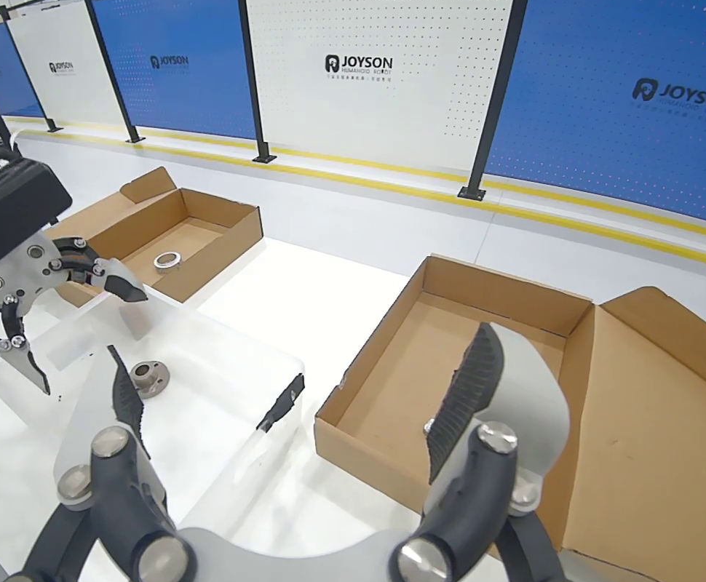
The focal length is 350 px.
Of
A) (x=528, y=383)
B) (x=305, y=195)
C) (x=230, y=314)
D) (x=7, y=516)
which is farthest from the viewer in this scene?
(x=305, y=195)

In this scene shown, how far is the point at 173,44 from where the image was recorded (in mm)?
2088

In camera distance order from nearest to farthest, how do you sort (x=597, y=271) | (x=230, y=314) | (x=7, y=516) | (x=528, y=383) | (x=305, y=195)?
(x=528, y=383) < (x=7, y=516) < (x=230, y=314) < (x=597, y=271) < (x=305, y=195)

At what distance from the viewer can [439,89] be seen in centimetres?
185.0

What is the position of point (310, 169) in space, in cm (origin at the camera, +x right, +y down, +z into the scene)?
(-28.8, -75.0, 222.8)

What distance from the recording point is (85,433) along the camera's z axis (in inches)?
2.89

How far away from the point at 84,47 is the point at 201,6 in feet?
4.19

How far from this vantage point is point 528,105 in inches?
68.40

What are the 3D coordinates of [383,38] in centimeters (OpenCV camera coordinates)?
(14.6, -125.1, 178.9)

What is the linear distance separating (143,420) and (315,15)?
2.12m

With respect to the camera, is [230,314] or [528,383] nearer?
[528,383]

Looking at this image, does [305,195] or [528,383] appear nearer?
[528,383]

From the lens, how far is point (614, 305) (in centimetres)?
44.5

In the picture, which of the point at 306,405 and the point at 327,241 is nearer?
the point at 306,405

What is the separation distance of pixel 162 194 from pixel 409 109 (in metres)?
1.64

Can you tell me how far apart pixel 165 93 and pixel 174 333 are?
2612mm

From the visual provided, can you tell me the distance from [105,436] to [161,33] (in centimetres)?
285.2

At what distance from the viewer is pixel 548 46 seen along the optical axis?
157.5cm

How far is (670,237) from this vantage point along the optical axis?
1788mm

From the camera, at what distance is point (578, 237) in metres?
1.80

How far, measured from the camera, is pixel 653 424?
35.9cm

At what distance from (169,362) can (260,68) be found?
6.999 feet

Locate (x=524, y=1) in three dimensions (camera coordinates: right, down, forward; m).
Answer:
(0.715, -1.201, 1.518)
